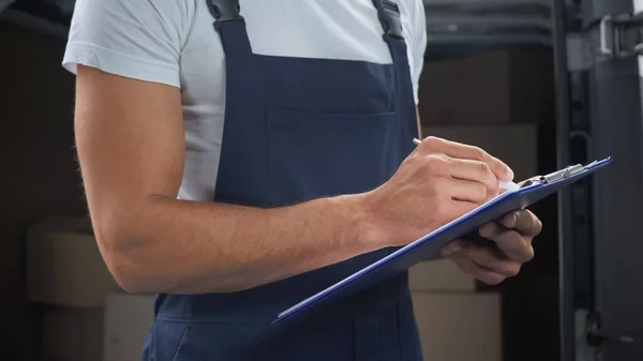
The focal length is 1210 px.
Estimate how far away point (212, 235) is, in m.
1.104
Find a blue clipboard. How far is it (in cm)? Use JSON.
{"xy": [443, 238], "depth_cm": 102.9}
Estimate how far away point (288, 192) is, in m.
1.197
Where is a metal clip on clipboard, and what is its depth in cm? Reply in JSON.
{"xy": [562, 174], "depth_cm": 106.6}
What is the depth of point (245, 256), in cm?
110.8
